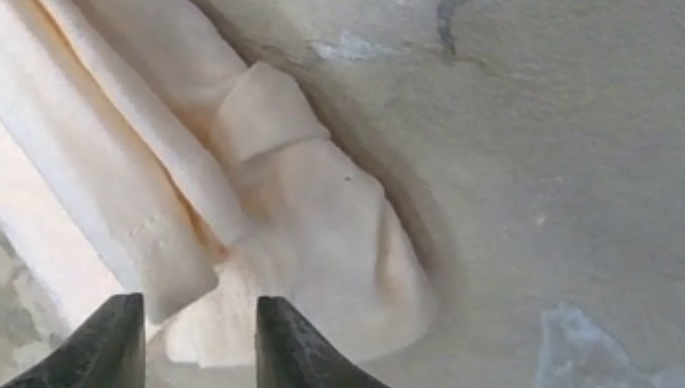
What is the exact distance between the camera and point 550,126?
0.544 feet

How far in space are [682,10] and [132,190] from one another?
9.9 centimetres

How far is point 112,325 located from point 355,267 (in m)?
0.073

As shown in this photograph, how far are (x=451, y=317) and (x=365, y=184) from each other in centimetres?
3.7

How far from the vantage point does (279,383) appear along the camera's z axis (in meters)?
0.108

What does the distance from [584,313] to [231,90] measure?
82mm

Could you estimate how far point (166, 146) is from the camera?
0.159 metres

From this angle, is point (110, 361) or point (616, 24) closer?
point (110, 361)

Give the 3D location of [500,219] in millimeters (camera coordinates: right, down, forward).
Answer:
(30, 5, 179)

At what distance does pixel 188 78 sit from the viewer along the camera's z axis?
0.563 feet

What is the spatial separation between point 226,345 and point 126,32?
0.239ft

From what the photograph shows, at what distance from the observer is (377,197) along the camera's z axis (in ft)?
0.593

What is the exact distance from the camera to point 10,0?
154 mm

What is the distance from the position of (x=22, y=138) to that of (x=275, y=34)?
0.056 m

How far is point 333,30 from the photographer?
0.566ft

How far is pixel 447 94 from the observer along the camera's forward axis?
171 millimetres

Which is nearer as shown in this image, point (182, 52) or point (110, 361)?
point (110, 361)

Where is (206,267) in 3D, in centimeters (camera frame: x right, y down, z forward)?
(-2.7, 1.4, 16.6)

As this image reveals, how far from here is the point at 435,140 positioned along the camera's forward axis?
0.176 m

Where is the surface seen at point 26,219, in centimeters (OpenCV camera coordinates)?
(-7.9, 0.7, 20.9)
